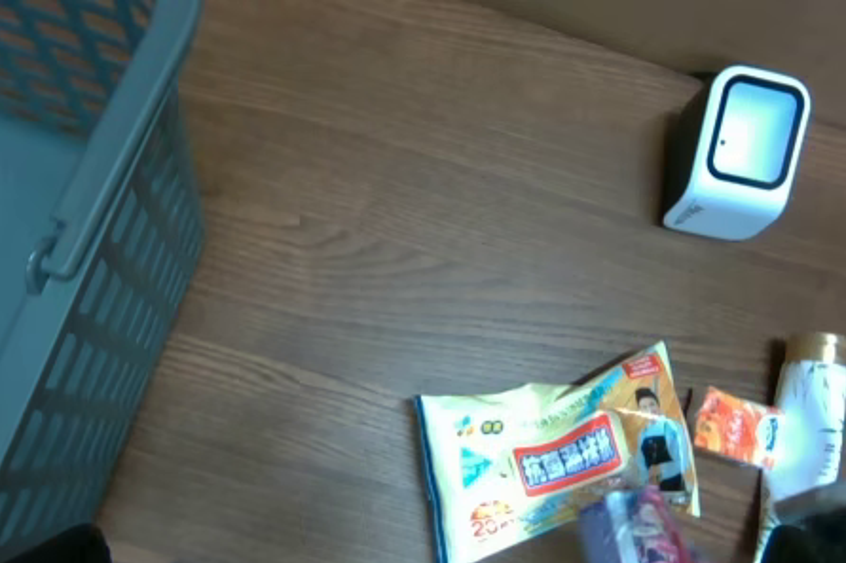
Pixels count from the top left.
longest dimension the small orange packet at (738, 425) 7.3 cm.
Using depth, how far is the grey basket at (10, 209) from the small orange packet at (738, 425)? 60.3 cm.
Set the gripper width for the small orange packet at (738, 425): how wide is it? 4.8 cm.
